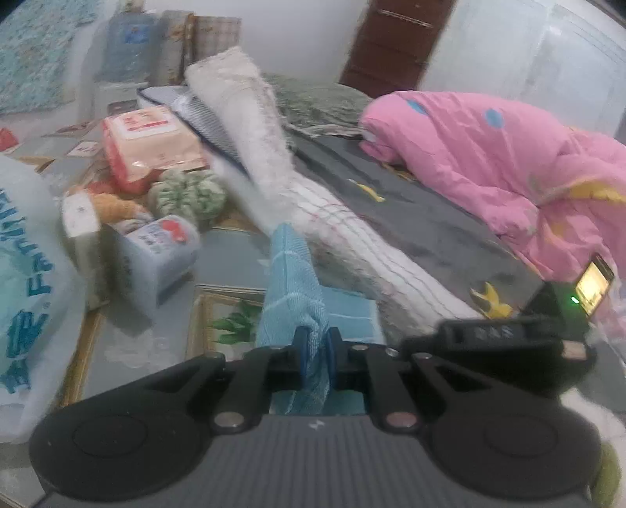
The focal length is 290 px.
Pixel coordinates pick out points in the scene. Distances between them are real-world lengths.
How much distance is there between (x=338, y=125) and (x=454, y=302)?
0.49 m

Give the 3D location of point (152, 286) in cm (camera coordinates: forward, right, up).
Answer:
(18.0, -11.3, -1.3)

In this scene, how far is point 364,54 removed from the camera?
7.202ft

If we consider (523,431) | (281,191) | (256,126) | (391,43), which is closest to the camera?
(523,431)

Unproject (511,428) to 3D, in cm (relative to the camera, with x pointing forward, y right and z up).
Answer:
(4.8, 4.5, -3.7)

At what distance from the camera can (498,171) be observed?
52.7 centimetres

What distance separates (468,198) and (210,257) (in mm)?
479

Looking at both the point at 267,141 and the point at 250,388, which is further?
the point at 267,141

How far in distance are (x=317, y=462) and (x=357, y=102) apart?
83.0 centimetres

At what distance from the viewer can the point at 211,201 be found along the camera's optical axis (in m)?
0.28

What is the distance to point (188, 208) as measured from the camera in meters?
0.27

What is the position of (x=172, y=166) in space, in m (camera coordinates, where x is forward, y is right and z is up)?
(0.310, -0.172, 0.122)

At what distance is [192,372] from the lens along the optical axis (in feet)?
0.26

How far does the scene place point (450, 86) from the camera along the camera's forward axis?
194.2 cm

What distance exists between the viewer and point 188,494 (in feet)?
0.12

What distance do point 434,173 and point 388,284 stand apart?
1.201 feet

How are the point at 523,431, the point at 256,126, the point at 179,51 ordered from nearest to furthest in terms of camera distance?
the point at 523,431 < the point at 256,126 < the point at 179,51

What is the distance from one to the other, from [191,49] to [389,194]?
164.1cm

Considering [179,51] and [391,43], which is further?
[391,43]

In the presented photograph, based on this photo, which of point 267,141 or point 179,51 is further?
point 179,51

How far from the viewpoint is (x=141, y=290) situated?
18.5cm

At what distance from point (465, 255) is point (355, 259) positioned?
0.600 feet

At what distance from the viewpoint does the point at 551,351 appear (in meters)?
0.12
